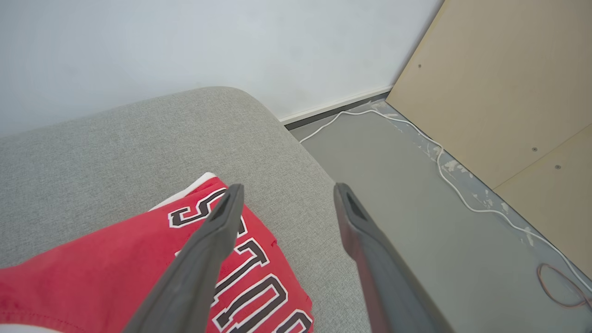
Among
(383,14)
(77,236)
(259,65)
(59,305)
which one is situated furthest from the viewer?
(383,14)

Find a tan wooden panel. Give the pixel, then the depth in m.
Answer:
(508,92), 0.647 m

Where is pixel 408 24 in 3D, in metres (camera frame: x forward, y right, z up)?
(0.768, 0.384, 0.480)

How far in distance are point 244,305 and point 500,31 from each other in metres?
0.888

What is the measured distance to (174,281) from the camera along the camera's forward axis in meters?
0.062

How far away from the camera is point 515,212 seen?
730 mm

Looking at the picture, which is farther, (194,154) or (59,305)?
(194,154)

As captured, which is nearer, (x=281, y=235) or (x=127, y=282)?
(x=127, y=282)

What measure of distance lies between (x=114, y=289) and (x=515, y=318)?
33.71 inches

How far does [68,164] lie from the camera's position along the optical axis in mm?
256

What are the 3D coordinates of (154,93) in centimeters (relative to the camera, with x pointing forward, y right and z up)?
(46.9, -29.5, 14.9)

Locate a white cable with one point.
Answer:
[444, 175]

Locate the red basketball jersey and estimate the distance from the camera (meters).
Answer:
(92,263), 0.148 meters

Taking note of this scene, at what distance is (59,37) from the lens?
321mm

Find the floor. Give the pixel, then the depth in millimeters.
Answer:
[393,185], 711 millimeters

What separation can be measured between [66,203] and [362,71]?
84.1 cm

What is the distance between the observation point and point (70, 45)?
0.336 metres

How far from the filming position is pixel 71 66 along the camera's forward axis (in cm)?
35.5

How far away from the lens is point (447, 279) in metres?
0.575

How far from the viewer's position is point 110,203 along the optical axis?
236 millimetres

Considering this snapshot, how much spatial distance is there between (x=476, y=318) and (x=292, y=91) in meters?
0.763
